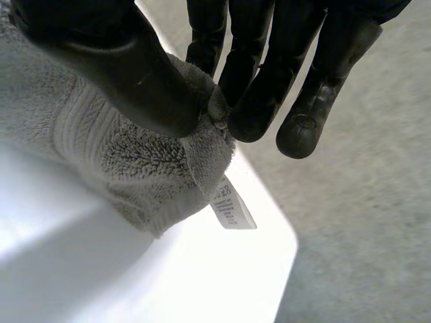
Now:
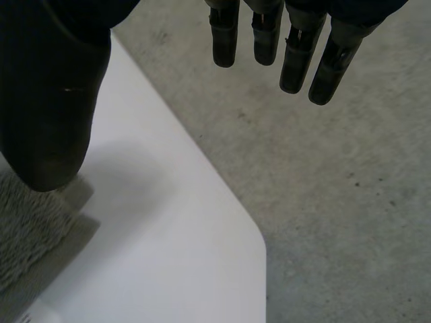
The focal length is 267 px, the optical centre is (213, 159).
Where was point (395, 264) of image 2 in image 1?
[411, 277]
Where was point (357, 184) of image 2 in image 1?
[375, 206]
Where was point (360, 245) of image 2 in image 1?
[379, 256]
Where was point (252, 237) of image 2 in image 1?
[286, 237]
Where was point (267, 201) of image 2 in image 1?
[301, 212]
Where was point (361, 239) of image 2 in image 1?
[379, 252]
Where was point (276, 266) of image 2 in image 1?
[308, 264]
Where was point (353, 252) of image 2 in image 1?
[372, 261]
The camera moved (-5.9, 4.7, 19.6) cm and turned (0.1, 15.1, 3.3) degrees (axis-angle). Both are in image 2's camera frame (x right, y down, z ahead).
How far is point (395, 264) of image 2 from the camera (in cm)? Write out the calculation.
Match in image 1: (411, 277)
Lens distortion: small
Without the rotation = (411, 277) rotated by (-0.1, -15.1, -3.3) degrees = (323, 253)
Parallax in x = 323 − 395 = -72 px
Pixels from centre = 323 − 213 = 110 px
Depth = (focal length × move right − pixels from centre × move ahead) ÷ parallax = (267 × (-5.9) − 110 × 19.6) ÷ (-72) = (-1575.3 − 2156) ÷ (-72) = -3731.3 ÷ (-72) = 51.8 cm
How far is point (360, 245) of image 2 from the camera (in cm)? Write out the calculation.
Match in image 1: (379, 256)
Lens distortion: small
Without the rotation = (379, 256) rotated by (-0.1, -15.1, -3.3) degrees = (298, 239)
Parallax in x = 298 − 360 = -62 px
Pixels from centre = 298 − 213 = 85 px
Depth = (focal length × move right − pixels from centre × move ahead) ÷ parallax = (267 × (-5.9) − 85 × 19.6) ÷ (-62) = (-1575.3 − 1666) ÷ (-62) = -3241.3 ÷ (-62) = 52.3 cm
